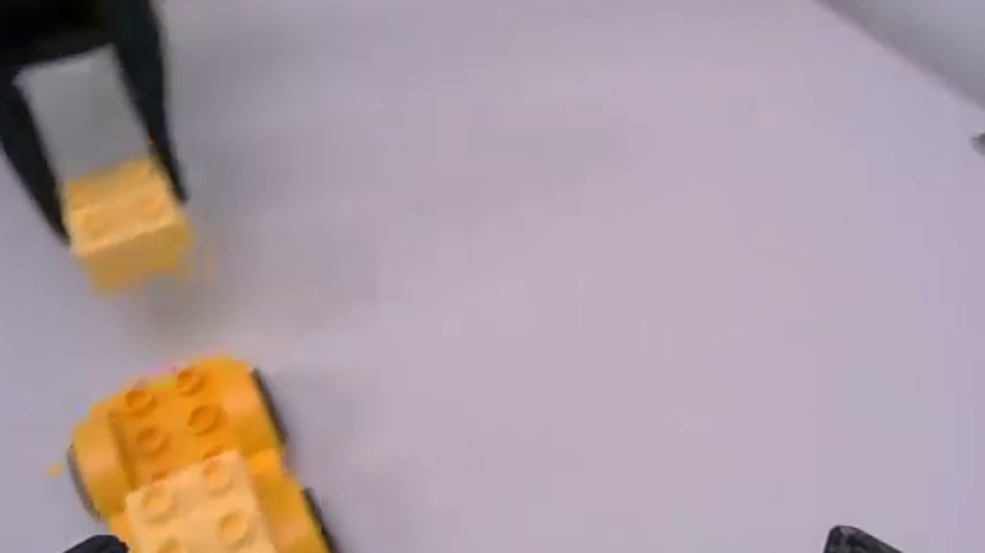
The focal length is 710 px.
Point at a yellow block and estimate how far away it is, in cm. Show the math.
Position in the image: (127, 223)
Edge pixels: (70, 245), (182, 208)
Size in pixels = sqrt((182 - 70)^2 + (245 - 208)^2) = 118 px
True size ≈ 3.3 cm
Distance = focal length * true size / size in pixels = 710 * 3.3 / 118 = 19.9 cm
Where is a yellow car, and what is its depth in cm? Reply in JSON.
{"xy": [179, 458], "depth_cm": 21.2}
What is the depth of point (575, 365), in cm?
26.5
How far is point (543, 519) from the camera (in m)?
0.23
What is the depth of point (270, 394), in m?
0.25
